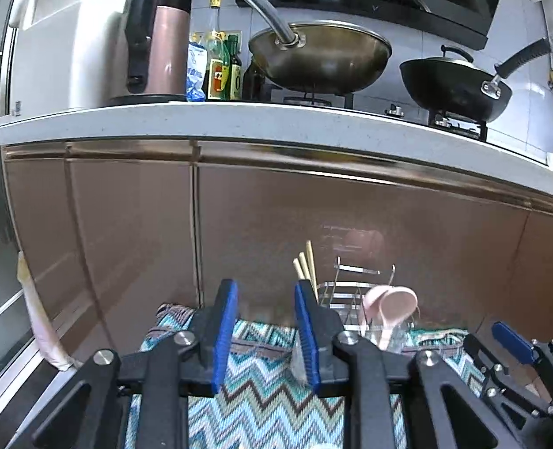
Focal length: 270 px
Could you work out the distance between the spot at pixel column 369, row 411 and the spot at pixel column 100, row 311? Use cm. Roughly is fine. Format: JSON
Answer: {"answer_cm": 62}
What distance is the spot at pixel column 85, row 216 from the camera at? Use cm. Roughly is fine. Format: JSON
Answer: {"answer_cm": 40}
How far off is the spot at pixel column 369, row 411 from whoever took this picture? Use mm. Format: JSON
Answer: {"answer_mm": 50}
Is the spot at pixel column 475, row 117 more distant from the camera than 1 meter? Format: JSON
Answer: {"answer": false}
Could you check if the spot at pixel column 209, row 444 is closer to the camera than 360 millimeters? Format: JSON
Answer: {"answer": true}
